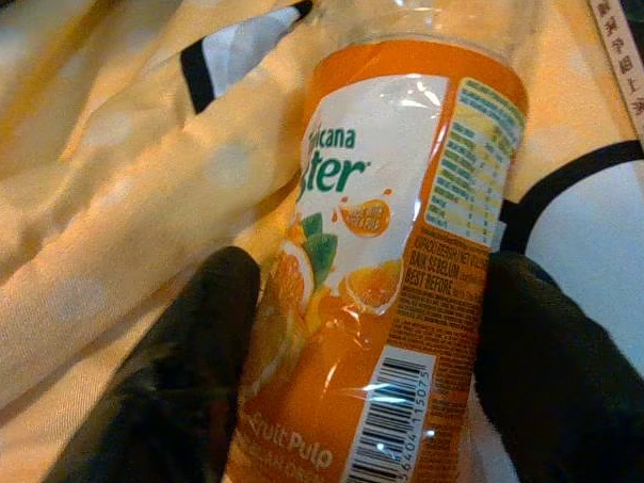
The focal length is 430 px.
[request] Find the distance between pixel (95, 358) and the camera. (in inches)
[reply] 4.2 inches
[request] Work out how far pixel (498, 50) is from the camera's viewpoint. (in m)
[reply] 0.098 meters
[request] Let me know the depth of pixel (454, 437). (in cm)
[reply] 8.0 centimeters
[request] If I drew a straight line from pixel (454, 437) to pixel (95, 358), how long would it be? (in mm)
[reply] 84 millimeters
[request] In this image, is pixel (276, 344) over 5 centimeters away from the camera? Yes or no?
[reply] yes
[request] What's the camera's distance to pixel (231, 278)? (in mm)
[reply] 87 millimeters
